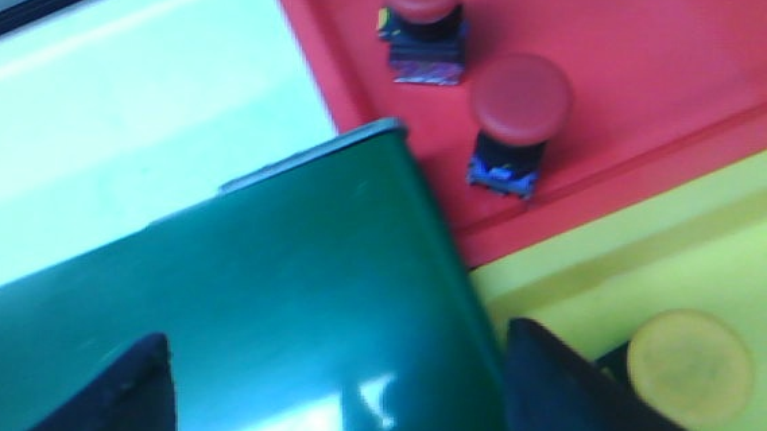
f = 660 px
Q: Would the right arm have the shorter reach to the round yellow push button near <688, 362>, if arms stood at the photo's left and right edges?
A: yes
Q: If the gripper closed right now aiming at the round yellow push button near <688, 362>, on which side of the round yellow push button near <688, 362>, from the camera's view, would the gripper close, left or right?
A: left
